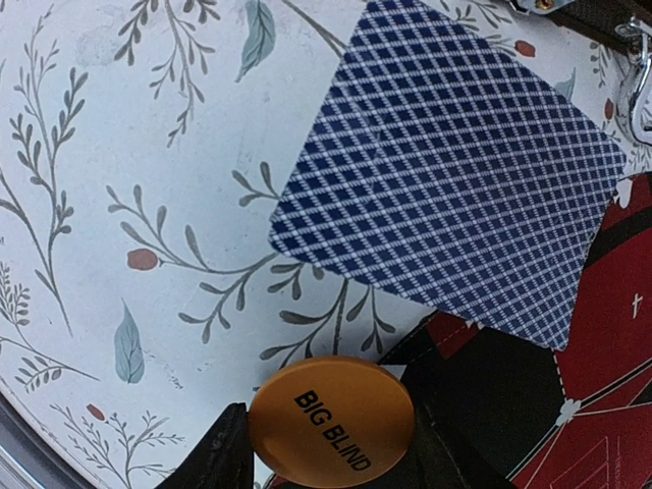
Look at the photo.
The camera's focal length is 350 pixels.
Point (415, 64) — depth in metres?
=> 0.065
Point (64, 127) and point (417, 268): distance in metres?
=> 0.113
How far away from the viewer does point (387, 299) sit in metres?
=> 0.106
How far is point (83, 331) from where the picture was taken in metres?
=> 0.098
How far is point (64, 127) from me, looking through this camera in metres?
=> 0.086
How far off is point (417, 268) from whoever took this picture in metres?
=> 0.070
What's the distance to point (402, 141) from the camera position in metres?
=> 0.069
